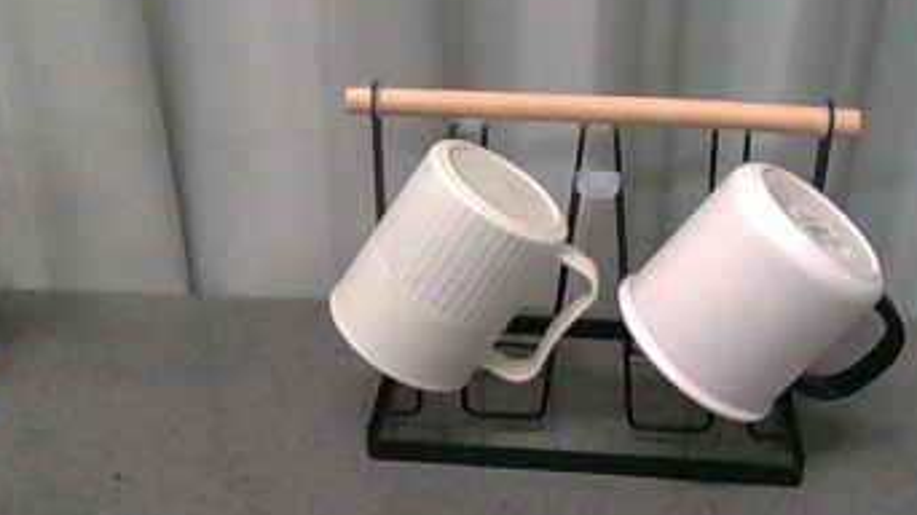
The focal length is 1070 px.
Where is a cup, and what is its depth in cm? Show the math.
Location: (470, 234)
Endpoints: (401, 382), (538, 187)
Size in the image = √((538 - 401)² + (382 - 187)²) = 238 px
Physical size ≈ 11.4 cm
Depth = focal length · physical size / size in the image = 1070 · 11.4 / 238 = 51.3 cm
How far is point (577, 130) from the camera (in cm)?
55.8
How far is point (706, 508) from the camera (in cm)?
52.2
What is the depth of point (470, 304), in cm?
48.8
